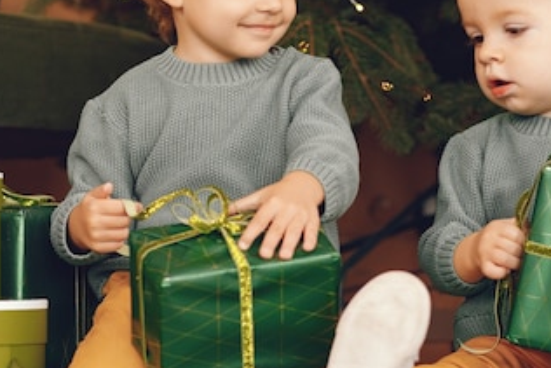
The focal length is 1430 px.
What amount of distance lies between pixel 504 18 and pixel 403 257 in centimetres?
136

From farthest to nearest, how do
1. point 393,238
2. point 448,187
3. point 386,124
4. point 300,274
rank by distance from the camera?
1. point 393,238
2. point 386,124
3. point 448,187
4. point 300,274

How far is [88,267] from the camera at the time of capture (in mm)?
1809

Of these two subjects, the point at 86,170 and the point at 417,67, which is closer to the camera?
the point at 86,170

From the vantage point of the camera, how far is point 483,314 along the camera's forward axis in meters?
1.72

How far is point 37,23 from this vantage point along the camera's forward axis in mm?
2270

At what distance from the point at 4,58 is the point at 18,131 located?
13cm

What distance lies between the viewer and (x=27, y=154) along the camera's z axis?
2516mm

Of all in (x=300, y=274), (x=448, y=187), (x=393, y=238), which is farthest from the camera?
(x=393, y=238)

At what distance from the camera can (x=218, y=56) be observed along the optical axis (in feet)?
5.99

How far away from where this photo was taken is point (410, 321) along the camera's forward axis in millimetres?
1373

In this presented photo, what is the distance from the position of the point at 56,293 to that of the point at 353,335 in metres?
0.54

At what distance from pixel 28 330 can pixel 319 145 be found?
400 mm

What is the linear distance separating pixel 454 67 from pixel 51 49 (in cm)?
69

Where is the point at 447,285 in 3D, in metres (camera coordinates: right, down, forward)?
(0.20, 0.12, 1.70)

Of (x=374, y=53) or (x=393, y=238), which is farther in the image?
(x=393, y=238)

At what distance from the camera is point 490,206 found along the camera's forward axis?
176 centimetres

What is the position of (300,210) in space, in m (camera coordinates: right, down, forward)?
(0.03, 0.03, 1.54)

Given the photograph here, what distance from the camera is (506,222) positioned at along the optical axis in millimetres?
1587

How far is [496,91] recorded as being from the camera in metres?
1.72

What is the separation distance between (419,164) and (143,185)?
1.31 meters

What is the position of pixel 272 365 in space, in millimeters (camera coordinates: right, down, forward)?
(-3, 191, 1516)
